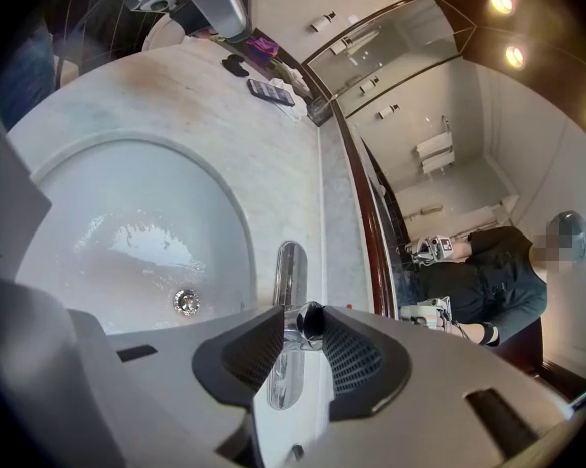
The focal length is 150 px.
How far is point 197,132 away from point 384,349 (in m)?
0.33

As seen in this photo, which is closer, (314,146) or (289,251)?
(289,251)

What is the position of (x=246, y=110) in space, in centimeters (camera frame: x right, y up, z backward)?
(-11.9, 30.2, -30.1)

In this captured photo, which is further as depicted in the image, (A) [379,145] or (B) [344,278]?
(A) [379,145]

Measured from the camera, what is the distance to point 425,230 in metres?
1.23

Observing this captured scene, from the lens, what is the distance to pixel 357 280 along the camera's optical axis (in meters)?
0.25

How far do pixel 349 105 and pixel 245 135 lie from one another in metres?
1.12

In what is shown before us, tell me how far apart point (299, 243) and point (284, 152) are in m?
0.24

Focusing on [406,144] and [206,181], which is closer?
[206,181]

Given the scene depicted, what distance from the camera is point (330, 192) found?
15.40 inches

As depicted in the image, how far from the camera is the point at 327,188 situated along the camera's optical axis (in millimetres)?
408

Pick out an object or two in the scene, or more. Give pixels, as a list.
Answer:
- faucet handle [308,319]

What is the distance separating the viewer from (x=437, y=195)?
1.16 m

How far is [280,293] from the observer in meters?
0.22

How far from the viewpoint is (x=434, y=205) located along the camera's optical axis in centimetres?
117.3

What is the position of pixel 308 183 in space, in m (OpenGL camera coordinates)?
(0.041, 0.133, -0.386)

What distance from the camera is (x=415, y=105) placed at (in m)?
0.70

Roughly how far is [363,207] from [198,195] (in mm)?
300
